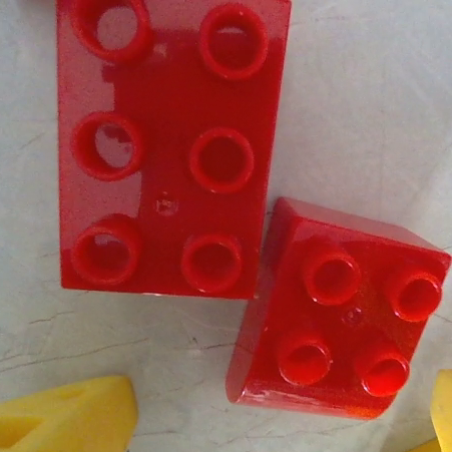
Which direction should the four-stud red brick at (339, 311) be nudged, right or left, to bring it sideways toward the six-stud red brick at (163, 150) in the picture? left
Quick one: tapping the four-stud red brick at (339, 311) to move it farther from the six-stud red brick at (163, 150). left or right side, as seen in the image? left
